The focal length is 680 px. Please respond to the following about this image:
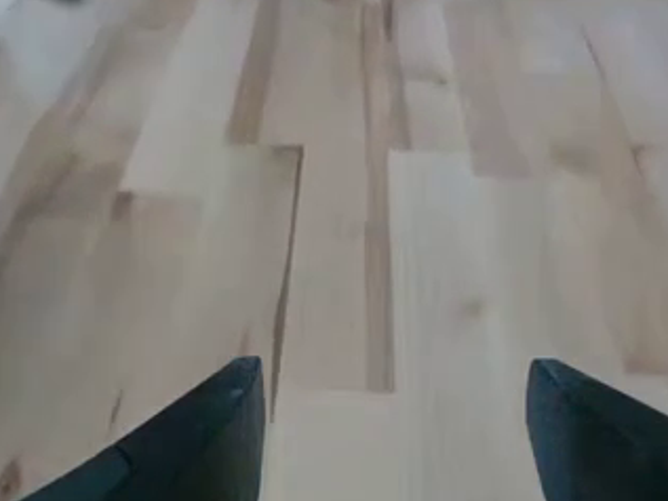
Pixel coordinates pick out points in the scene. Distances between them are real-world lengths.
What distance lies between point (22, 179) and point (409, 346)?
8.16 inches

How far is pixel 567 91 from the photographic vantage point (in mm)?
409

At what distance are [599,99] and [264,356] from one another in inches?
10.46

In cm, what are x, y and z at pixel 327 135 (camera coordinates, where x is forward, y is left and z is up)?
(36.8, 0.3, 6.1)

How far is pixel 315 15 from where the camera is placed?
47.4 centimetres

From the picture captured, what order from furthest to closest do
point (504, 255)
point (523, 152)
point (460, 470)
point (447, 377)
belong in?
point (523, 152)
point (504, 255)
point (447, 377)
point (460, 470)

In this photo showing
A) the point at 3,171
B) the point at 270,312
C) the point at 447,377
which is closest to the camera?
the point at 447,377

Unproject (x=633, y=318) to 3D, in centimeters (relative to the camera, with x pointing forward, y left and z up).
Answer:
(27.5, -12.2, -2.8)

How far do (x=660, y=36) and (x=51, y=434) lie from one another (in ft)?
1.462

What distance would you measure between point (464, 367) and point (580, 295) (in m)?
0.066

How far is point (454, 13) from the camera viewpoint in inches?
19.03

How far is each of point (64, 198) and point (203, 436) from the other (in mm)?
277

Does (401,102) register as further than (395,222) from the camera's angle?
Yes

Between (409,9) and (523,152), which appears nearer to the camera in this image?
(523,152)

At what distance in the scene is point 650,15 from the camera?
48.8 centimetres

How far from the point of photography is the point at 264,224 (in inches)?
12.36

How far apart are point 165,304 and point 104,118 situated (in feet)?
0.479

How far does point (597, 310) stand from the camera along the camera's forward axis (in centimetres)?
27.9

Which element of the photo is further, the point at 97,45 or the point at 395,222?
the point at 97,45

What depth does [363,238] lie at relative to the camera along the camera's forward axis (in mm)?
308

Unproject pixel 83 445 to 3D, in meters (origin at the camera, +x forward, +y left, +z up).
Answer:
(0.229, 0.085, -0.066)

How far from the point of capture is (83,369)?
252 mm

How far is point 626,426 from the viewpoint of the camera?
3.10 inches
